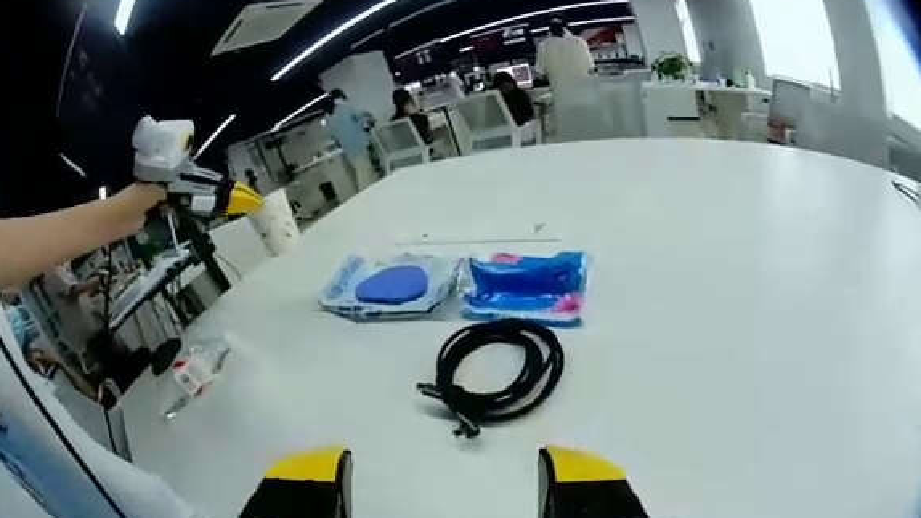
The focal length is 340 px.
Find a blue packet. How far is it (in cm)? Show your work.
Position in the image: (539, 289)
Edge pixels: (462, 289), (584, 289)
Apparent size = 584 − 462 = 122 px
Actual size ≈ 12.8 cm
Distance = focal length × actual size ÷ apparent size = 340 × 12.8 ÷ 122 = 35.7 cm
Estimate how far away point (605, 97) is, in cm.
116.9
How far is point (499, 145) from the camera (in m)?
2.39
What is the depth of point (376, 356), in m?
0.35
